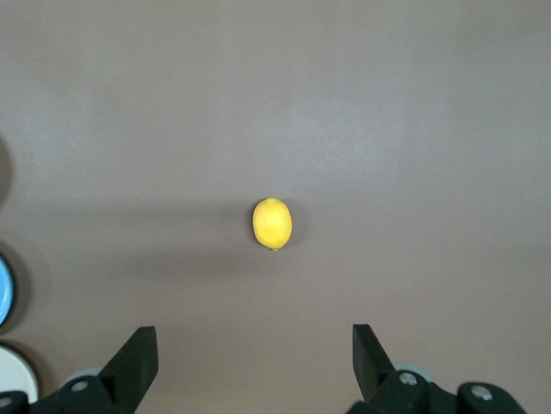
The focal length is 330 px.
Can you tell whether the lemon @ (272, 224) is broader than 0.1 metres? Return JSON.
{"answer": false}
